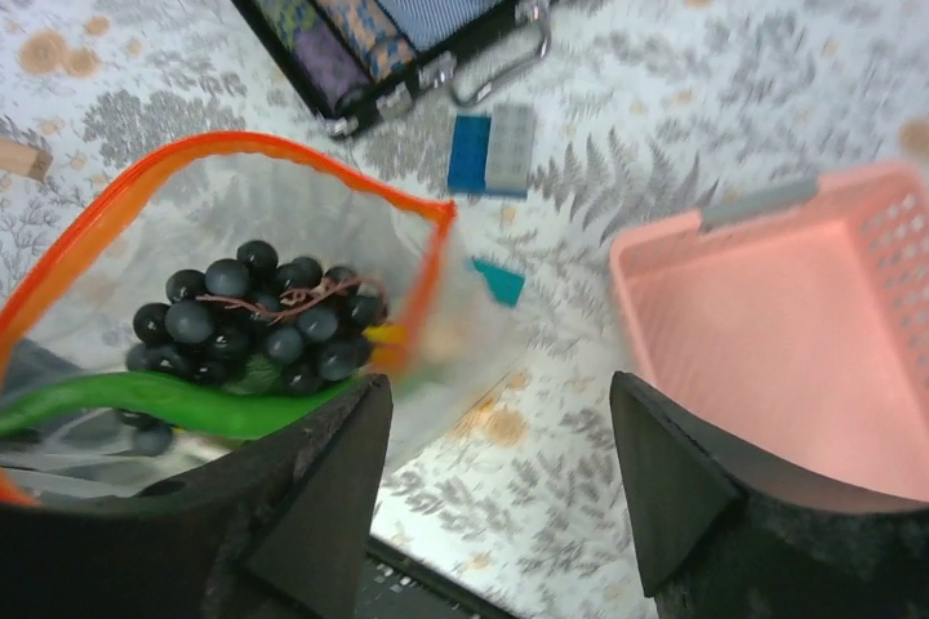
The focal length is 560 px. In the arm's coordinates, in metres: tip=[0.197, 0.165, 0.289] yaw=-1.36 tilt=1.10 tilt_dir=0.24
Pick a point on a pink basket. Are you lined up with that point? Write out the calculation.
Pink basket: pixel (809, 332)
Where the gripper would land if lowered straight down: (525, 424)
Error right in the image ≈ 0.217 m
Error up in the image ≈ 0.067 m
Image right, in the arm's axes = (cos(yaw), sin(yaw)) = (cos(-1.36), sin(-1.36)) = (0.209, -0.978)
Image up, in the arm's axes = (-sin(yaw), cos(yaw)) = (0.978, 0.209)
Move = error right · image right + error up · image up = 0.217 · (0.209, -0.978) + 0.067 · (0.978, 0.209) = (0.111, -0.198) m
Goal = tip + move = (0.197, 0.165) + (0.111, -0.198) = (0.308, -0.033) m
Distance to move = √(0.111² + (-0.198)²) = 0.227 m
Lined up (within 0.02 m)? 0.227 ≥ 0.02, so no
